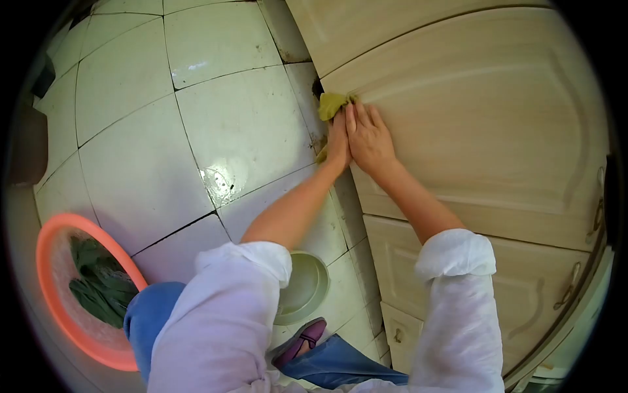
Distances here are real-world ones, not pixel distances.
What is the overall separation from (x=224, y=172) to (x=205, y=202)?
80mm

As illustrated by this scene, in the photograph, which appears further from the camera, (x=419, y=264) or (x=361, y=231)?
(x=361, y=231)

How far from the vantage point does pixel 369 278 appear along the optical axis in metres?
0.69

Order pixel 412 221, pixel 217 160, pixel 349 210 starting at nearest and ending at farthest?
pixel 412 221
pixel 217 160
pixel 349 210

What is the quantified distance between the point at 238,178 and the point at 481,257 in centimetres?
47.4

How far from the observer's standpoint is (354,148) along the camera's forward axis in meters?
0.35

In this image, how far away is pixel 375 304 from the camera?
738mm

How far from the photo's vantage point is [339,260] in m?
0.61

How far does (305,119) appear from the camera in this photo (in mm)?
517

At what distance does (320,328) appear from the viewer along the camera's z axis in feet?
1.89

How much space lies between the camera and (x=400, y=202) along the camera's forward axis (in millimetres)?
277

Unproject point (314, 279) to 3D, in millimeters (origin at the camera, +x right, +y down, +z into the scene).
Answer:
(4, 215, 519)

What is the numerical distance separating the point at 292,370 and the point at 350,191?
0.58 m

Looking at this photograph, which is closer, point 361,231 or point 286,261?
point 286,261

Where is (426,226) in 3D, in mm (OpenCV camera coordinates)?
(156, 36, 244)

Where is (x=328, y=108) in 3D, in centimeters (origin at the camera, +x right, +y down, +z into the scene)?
(3.4, -19.7, 39.6)

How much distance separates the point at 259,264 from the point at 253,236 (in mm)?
63

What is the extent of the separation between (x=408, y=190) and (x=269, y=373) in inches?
11.83

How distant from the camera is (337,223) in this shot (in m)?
0.60

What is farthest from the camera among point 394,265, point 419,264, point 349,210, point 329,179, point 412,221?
point 349,210

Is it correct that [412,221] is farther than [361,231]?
No

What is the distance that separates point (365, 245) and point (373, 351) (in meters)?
0.69

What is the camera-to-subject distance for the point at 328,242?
58.0 cm
